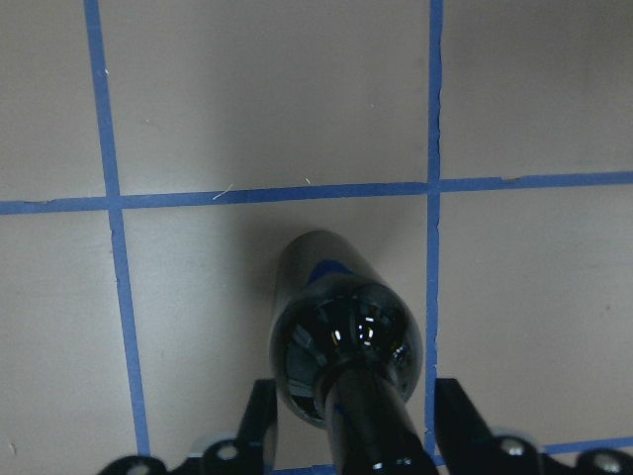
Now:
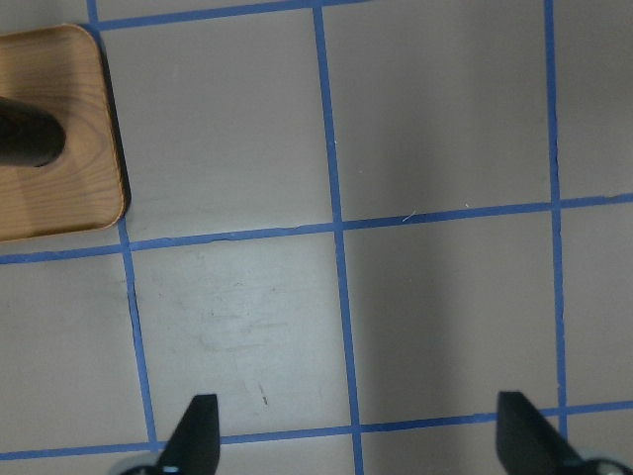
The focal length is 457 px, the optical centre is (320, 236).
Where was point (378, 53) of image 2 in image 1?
out of view
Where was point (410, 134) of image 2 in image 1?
[225, 67]
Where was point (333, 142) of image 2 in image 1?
[104, 72]
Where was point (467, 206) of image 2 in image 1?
[308, 182]
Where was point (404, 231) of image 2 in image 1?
[215, 214]
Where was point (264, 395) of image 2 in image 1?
[13, 441]
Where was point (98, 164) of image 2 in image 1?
out of view
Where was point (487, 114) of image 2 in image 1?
[340, 45]
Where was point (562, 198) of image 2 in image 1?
[443, 178]
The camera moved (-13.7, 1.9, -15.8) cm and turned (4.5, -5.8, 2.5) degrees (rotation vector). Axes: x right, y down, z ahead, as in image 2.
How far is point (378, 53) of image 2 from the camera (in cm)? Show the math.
In image 1: out of view, so can't triangulate
Depth ≈ 48.9 cm
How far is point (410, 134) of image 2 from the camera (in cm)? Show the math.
In image 1: (225, 67)
Lens distortion: small
With the camera's turn undone = (225, 67) rotated by (-4.5, 5.8, -2.5) degrees = (268, 112)
Shift in x = 268 − 410 = -142 px
Pixels from centre = 268 − 320 = -52 px
Depth = (focal length × move right − pixels from centre × move ahead) ÷ shift = (457 × (-13.7) − (-52) × (-15.8)) ÷ (-142) = (-6260.9 − 821.6) ÷ (-142) = -7082.5 ÷ (-142) = 49.9 cm
